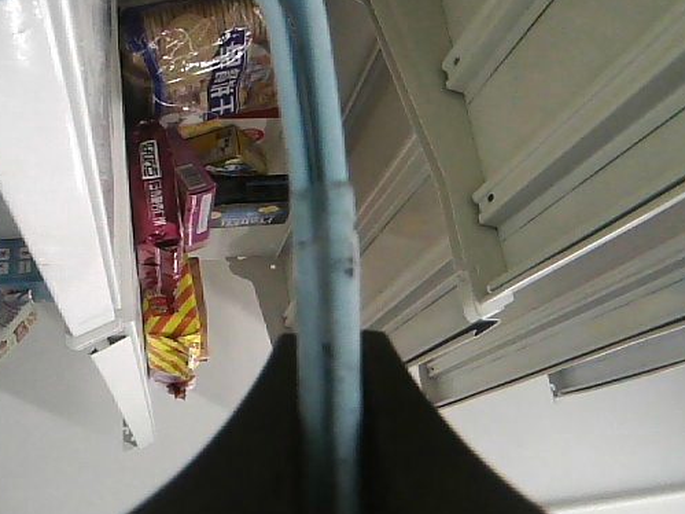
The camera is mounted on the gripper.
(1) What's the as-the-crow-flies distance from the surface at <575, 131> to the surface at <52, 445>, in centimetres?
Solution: I get 119.7 cm.
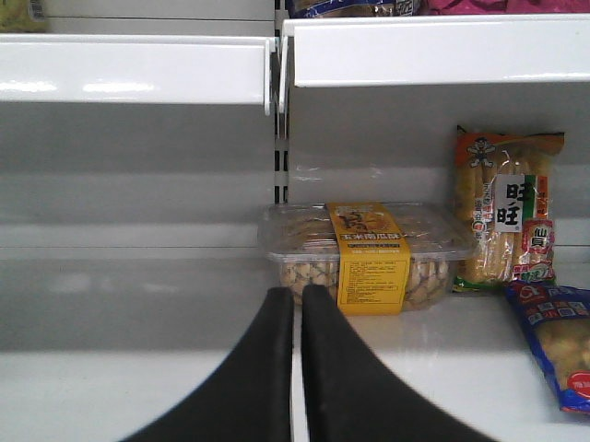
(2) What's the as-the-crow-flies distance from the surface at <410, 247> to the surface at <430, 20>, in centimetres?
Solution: I get 30.1 cm.
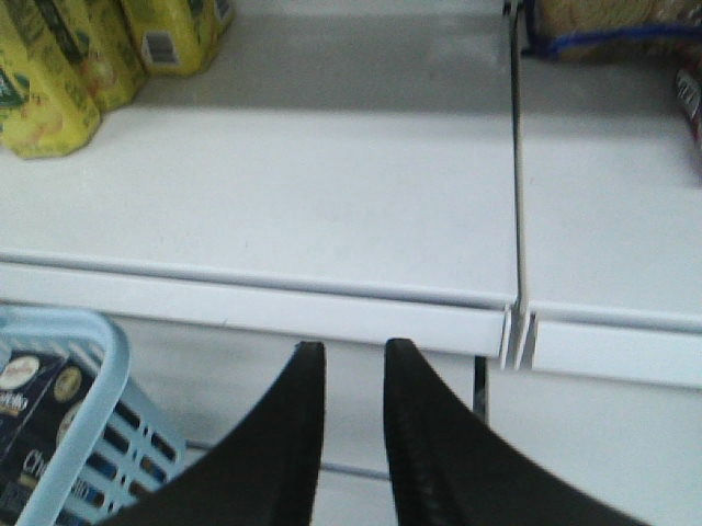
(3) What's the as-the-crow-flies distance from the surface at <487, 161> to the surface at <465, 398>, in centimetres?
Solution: I get 30.1 cm.
